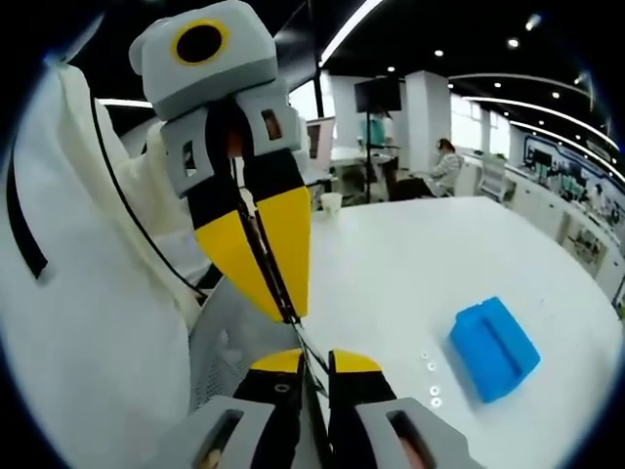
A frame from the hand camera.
Prompt: Checking: how far is the spot at pixel x=278, y=378 from my camera right now?
Response: 7.0 cm

Prompt: Checking: how far is the spot at pixel x=360, y=363 from my camera right now?
Response: 8.2 cm

Prompt: Checking: how far is the spot at pixel x=469, y=349 from my camera right now?
Response: 22.3 cm

Prompt: Checking: how far is the spot at pixel x=419, y=258 from my camera right now?
Response: 47.4 cm

